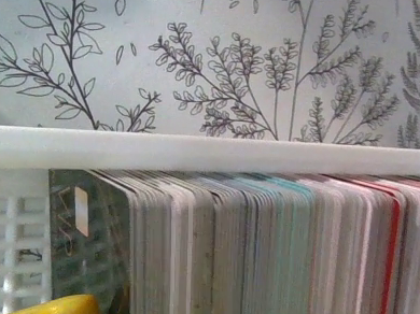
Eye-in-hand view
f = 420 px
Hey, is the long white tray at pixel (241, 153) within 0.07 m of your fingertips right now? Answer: yep
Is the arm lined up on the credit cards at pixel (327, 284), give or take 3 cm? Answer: yep
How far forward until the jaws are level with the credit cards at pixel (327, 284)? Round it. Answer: 0.01 m
